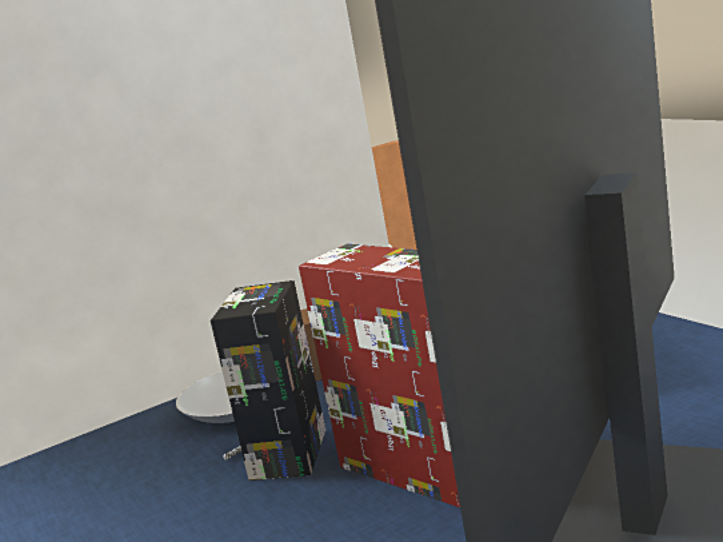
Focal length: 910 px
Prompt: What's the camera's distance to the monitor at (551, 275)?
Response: ~56.2 cm

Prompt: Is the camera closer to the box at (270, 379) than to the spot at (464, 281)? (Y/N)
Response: N

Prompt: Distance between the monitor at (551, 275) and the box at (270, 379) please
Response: ~38.1 cm

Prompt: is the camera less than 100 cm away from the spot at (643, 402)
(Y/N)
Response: Y

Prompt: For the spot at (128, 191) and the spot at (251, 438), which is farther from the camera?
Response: The spot at (128, 191)

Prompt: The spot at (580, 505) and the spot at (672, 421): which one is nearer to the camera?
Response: The spot at (580, 505)

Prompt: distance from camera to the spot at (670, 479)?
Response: ~76.0 cm

